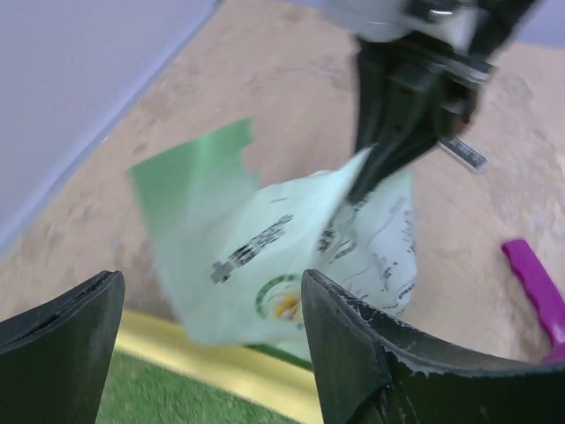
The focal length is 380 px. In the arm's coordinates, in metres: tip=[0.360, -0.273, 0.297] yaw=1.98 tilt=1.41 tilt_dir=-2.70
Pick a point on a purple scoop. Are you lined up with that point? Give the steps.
Purple scoop: pixel (553, 314)
Going straight down, the gripper lands at: (263, 365)
Error right in the image ≈ 0.257 m
Error up in the image ≈ 0.049 m
Image right, in the arm's axes = (cos(yaw), sin(yaw)) = (cos(1.98), sin(1.98)) = (-0.398, 0.917)
Image up, in the arm's axes = (-sin(yaw), cos(yaw)) = (-0.917, -0.398)
Move = error right * image right + error up * image up = 0.257 * (-0.398, 0.917) + 0.049 * (-0.917, -0.398) = (-0.147, 0.216) m
New position = tip + move = (0.360, -0.273) + (-0.147, 0.216) = (0.213, -0.057) m
Length of the move = sqrt((-0.147)^2 + 0.216^2) = 0.261 m
Lined up (within 0.02 m)? 0.261 >= 0.02, so no
